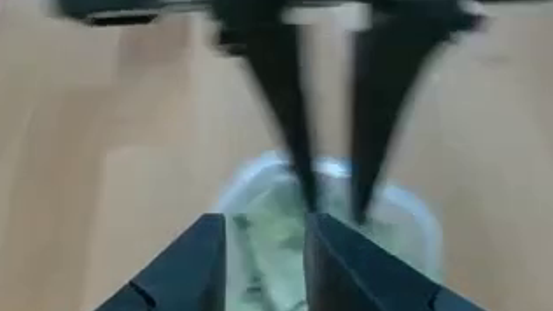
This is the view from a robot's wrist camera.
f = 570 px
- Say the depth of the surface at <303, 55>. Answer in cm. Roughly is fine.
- 19 cm
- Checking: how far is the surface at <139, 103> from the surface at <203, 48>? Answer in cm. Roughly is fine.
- 6 cm
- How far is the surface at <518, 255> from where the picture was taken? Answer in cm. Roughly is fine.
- 28 cm
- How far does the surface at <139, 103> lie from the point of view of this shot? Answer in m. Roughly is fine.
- 0.33 m
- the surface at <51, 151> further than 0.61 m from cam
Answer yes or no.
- no
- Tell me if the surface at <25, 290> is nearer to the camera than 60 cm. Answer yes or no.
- yes
